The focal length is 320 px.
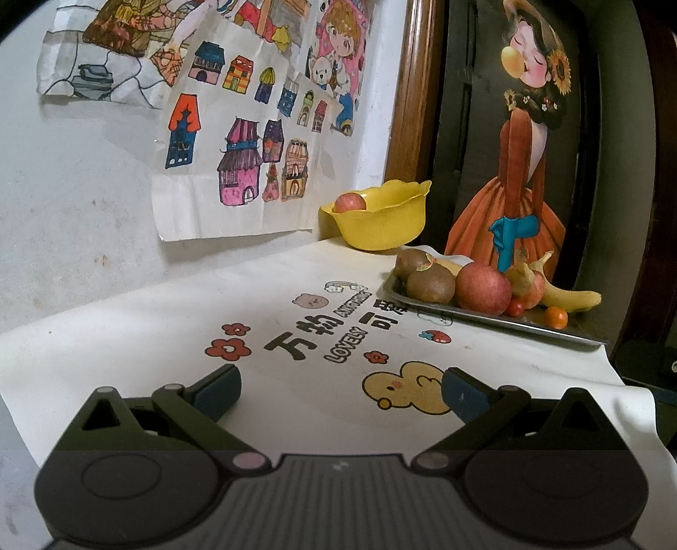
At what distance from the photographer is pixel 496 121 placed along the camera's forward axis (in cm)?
87.0

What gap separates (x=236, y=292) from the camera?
0.304m

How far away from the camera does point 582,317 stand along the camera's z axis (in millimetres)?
361

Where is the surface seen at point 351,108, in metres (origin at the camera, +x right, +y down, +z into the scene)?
(0.024, -0.411, 0.612)

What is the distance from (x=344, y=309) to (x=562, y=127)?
50.70 inches

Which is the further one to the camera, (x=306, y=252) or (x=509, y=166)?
(x=509, y=166)

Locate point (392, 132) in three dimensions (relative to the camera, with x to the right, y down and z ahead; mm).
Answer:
(129, -401, 706)

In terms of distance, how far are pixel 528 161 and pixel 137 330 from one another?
123.8 cm

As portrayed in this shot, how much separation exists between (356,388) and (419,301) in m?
0.162

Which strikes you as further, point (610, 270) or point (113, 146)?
point (610, 270)

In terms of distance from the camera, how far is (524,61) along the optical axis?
0.794m

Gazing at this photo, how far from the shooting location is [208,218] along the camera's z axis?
1.064 ft

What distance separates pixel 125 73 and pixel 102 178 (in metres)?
0.096

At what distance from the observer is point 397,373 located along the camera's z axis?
21.2 cm

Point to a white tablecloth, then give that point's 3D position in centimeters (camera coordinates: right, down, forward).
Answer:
(169, 322), at (-13.4, 2.3, 22.0)

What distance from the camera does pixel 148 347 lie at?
0.182m

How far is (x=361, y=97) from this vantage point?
2.112 feet
